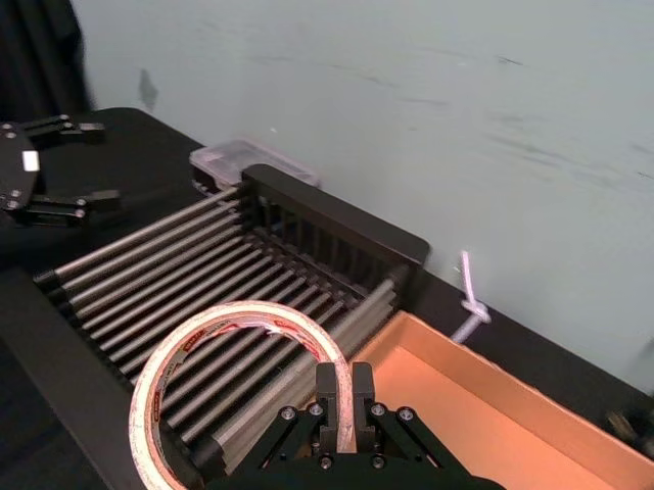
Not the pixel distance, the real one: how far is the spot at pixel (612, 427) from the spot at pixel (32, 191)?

about 46.0 centimetres

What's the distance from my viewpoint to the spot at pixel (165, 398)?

about 29.4 centimetres

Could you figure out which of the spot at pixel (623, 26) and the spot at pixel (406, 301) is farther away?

the spot at pixel (406, 301)

